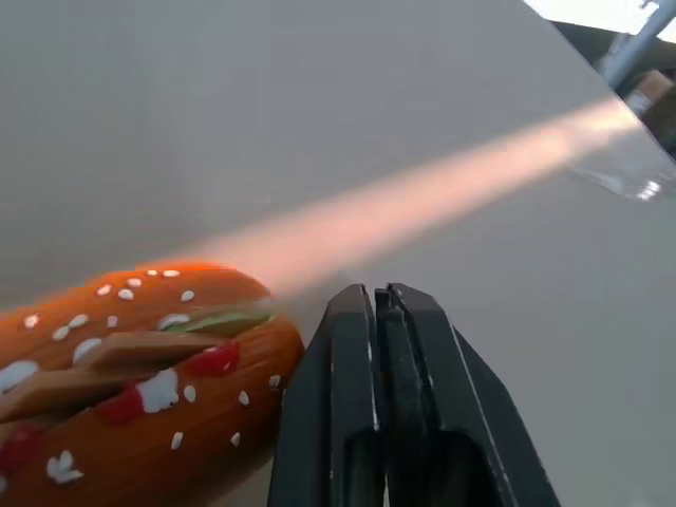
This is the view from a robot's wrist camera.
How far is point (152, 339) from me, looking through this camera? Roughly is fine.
Approx. 3 inches.
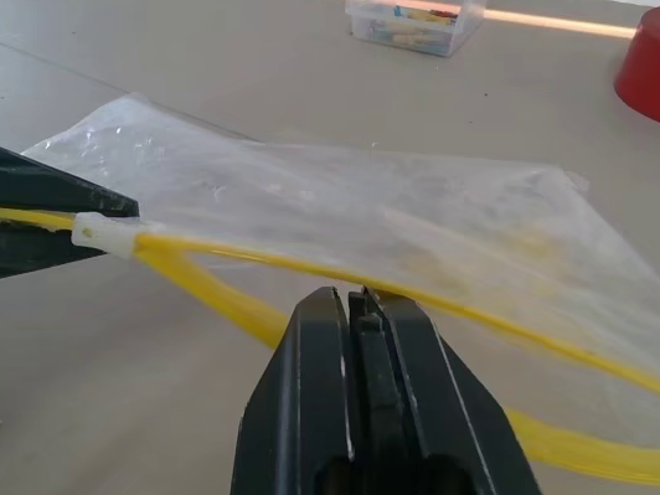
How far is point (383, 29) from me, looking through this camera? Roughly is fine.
Approx. 15 inches.
